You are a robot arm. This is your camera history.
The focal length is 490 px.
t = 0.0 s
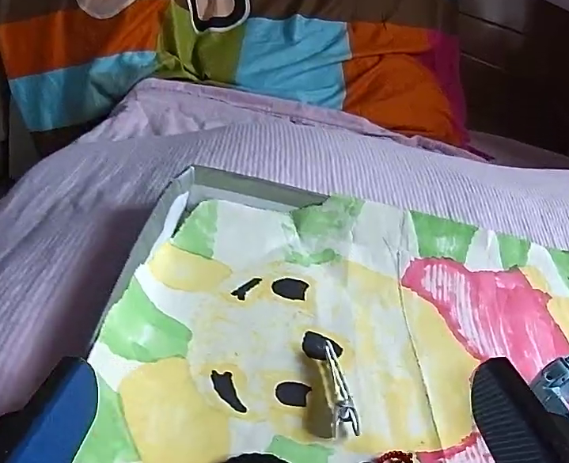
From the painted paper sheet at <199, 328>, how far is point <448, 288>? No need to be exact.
approximately 18 cm
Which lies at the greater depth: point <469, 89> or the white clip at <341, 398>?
point <469, 89>
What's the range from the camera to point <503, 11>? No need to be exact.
approximately 141 cm
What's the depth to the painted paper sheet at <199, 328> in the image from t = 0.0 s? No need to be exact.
approximately 24 cm
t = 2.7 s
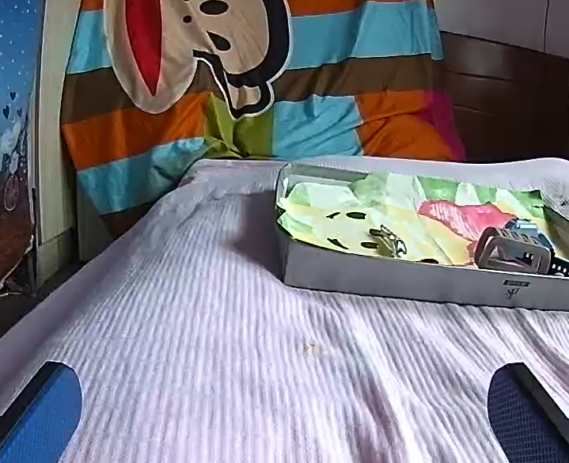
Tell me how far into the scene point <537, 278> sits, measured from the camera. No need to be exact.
approximately 34 cm
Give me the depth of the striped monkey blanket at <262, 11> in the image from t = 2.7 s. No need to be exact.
approximately 158 cm
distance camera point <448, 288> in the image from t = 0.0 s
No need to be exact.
approximately 33 cm
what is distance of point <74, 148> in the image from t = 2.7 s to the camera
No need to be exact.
approximately 139 cm
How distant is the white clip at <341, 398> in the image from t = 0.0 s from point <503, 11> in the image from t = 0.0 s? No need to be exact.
approximately 162 cm
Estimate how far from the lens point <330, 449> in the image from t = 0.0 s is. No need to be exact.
approximately 20 cm
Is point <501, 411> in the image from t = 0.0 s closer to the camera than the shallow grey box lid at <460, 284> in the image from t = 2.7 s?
yes
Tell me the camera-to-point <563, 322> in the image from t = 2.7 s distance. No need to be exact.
approximately 34 cm
